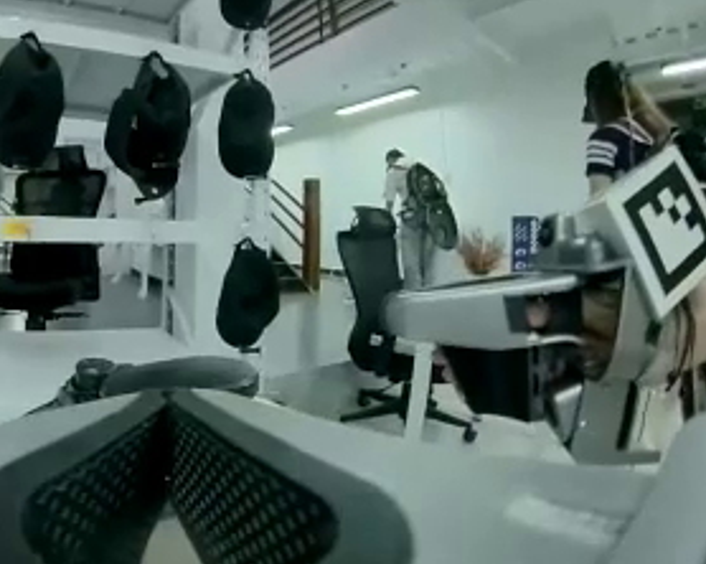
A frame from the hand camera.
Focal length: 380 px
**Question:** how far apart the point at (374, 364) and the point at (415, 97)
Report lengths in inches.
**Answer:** I'd say 149.8 inches.

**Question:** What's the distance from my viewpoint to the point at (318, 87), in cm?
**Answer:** 489.0 centimeters.

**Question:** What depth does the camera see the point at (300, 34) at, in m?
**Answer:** The camera is 4.288 meters from the point at (300, 34).

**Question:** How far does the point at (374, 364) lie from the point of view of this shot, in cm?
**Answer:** About 195.2 centimeters.

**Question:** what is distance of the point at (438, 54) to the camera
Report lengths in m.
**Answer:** It's about 4.108 meters away.

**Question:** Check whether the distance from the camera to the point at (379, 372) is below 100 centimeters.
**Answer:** no

